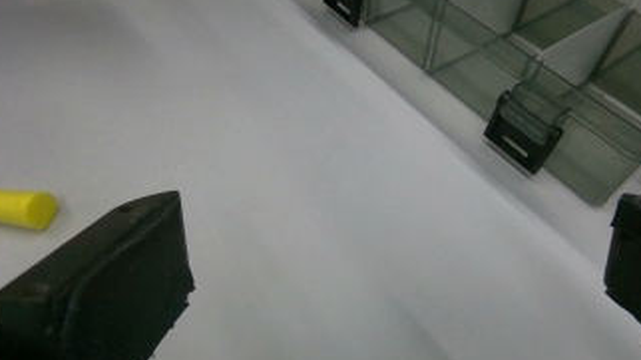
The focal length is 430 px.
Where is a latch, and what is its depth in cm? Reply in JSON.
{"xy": [526, 136], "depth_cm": 16.3}
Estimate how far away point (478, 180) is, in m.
0.17
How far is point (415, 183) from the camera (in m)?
0.17
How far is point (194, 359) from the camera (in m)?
0.13
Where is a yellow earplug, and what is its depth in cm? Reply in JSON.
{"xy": [16, 207], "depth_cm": 14.0}
